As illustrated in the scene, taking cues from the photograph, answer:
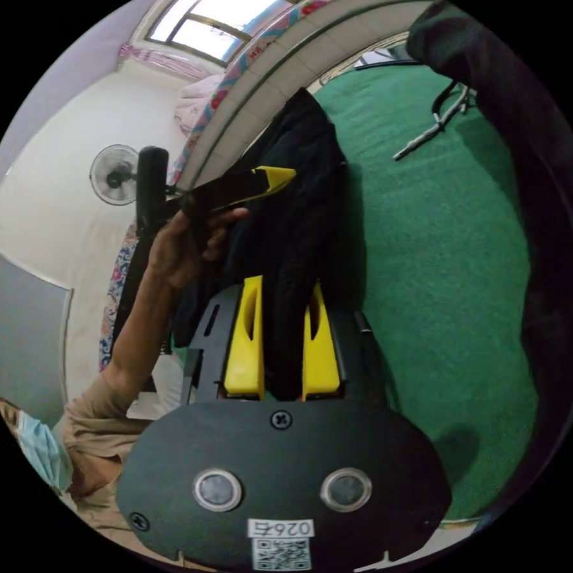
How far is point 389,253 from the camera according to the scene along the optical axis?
16.7cm

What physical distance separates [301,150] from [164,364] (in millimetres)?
1000

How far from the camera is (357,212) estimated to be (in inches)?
8.14

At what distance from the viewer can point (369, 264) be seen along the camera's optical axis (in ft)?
0.600

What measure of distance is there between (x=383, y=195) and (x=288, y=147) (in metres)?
0.269

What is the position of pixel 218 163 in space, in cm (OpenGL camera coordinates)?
(-67.9, 121.6, -148.7)

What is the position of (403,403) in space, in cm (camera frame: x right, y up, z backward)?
(10.5, -10.5, -12.3)

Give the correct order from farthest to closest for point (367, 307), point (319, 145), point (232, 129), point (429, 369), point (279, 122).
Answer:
1. point (232, 129)
2. point (279, 122)
3. point (319, 145)
4. point (367, 307)
5. point (429, 369)

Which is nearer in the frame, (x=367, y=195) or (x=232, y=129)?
(x=367, y=195)

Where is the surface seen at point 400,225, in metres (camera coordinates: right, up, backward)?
(0.119, 0.064, -0.162)

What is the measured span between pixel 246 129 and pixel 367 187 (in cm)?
158.2

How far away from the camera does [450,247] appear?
0.392 ft

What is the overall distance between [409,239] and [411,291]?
5.3cm

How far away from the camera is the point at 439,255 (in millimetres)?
127

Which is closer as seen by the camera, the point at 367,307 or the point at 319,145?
the point at 367,307

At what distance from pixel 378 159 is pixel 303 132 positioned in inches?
8.55

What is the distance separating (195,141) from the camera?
1.222 meters

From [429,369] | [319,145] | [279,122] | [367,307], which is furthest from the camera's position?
[279,122]

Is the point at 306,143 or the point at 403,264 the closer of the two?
the point at 403,264

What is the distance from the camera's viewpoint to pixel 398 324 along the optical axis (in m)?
0.148

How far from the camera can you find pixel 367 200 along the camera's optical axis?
0.650ft

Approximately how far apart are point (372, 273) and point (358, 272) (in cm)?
1.7

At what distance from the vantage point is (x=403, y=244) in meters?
0.157
